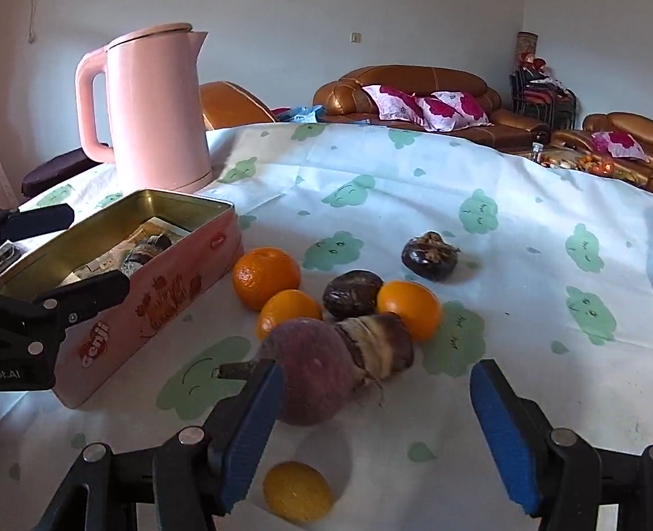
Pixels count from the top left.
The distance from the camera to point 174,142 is 40.6 centimeters.
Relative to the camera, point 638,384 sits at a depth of 15.5 centimeters.
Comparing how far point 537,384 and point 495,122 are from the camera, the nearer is point 537,384.
